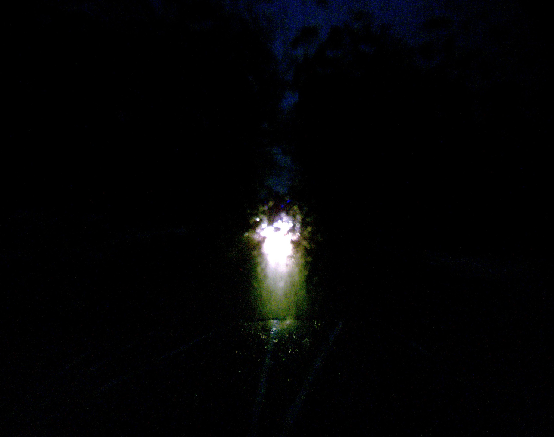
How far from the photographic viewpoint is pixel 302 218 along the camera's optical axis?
2817 inches

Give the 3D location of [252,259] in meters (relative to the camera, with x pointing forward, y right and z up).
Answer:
(8.41, -1.10, -1.69)

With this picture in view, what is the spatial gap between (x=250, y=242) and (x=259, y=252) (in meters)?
3.84

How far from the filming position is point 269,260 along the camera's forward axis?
8.05m

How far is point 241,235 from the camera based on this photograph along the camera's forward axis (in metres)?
13.4

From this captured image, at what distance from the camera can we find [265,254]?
967 cm

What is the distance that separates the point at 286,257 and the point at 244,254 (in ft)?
7.84

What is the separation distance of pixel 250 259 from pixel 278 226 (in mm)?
10889

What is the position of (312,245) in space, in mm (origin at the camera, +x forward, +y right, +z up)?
(12622, 2251, -1577)

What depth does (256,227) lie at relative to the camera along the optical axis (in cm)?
2730

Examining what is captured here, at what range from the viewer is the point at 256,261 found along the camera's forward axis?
7916 millimetres

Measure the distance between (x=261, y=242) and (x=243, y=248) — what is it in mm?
4067

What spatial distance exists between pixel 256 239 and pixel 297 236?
448 cm

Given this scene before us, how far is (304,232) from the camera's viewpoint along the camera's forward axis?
23.6 m

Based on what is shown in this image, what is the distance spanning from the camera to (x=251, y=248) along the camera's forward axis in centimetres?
1181

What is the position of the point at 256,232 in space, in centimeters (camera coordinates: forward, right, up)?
(2551, -284, -151)

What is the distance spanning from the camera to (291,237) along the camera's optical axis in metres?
17.6
